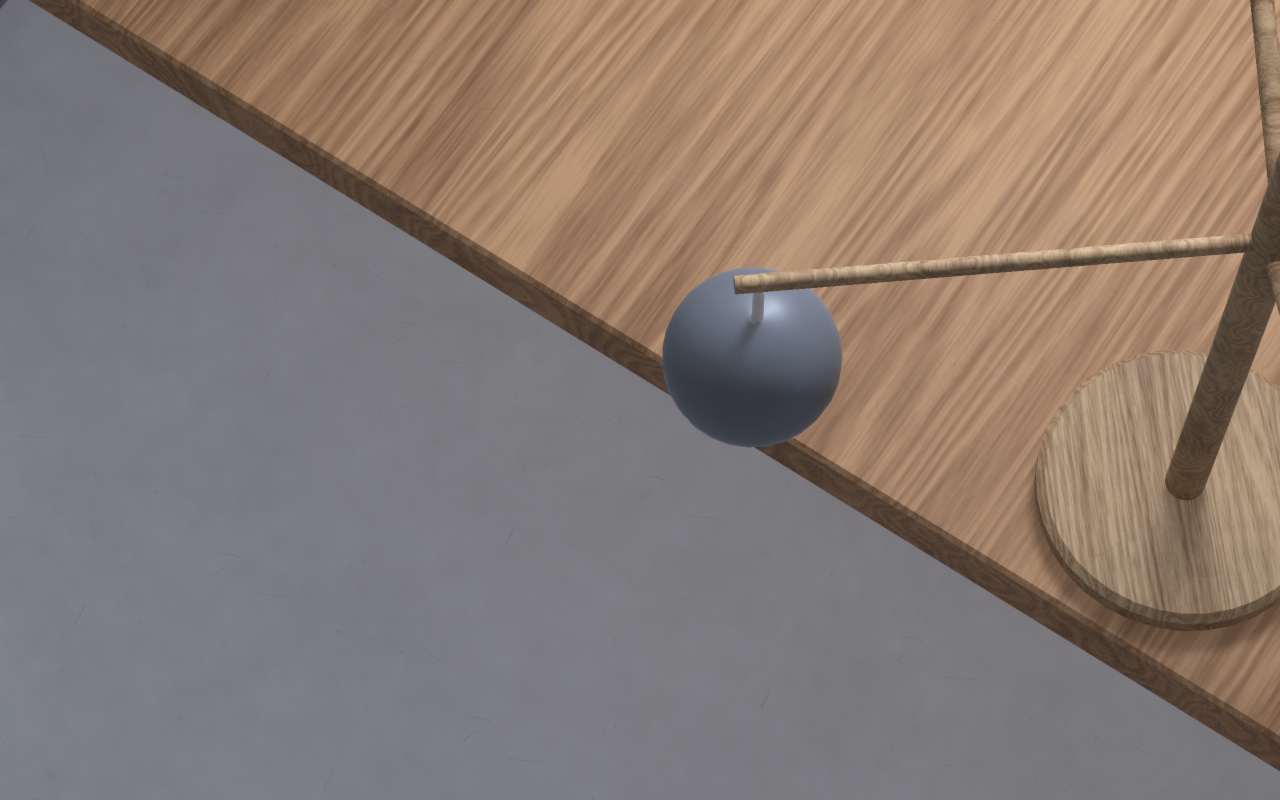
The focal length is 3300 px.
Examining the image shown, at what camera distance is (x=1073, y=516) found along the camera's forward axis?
1.263m

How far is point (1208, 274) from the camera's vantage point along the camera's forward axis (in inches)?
51.93

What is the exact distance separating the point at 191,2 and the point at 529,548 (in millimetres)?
788

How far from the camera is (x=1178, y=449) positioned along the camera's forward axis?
4.052ft

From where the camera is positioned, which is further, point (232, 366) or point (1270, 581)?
point (232, 366)

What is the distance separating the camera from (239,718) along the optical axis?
206.7 centimetres

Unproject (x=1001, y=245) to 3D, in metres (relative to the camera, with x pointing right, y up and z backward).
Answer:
(0.145, 0.062, -1.325)

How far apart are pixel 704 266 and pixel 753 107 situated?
75 mm

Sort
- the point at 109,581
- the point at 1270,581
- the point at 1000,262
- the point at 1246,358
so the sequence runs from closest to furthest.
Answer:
the point at 1000,262 → the point at 1246,358 → the point at 1270,581 → the point at 109,581

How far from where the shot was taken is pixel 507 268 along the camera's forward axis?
52.21 inches

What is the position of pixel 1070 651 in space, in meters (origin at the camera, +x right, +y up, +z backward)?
(0.271, -0.158, -2.078)

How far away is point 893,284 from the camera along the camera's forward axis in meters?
1.319

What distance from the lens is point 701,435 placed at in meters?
2.140

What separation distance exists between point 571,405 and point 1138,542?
0.922m

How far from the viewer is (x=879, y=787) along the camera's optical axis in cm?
204.4

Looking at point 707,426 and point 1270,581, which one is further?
point 1270,581

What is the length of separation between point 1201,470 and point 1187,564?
0.040 metres
